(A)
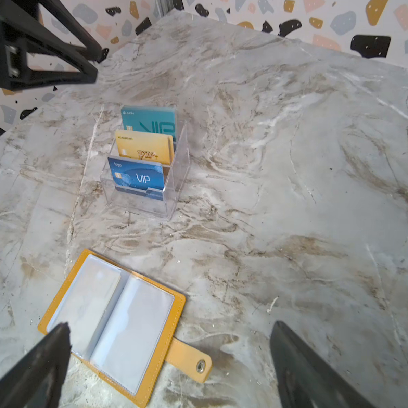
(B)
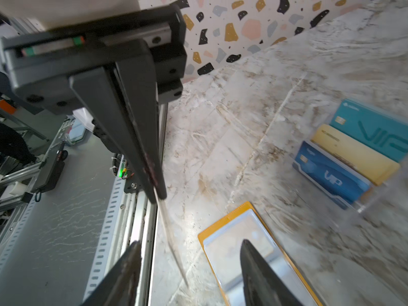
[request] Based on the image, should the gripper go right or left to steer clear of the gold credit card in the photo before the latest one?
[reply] right
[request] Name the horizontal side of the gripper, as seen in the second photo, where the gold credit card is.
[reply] right
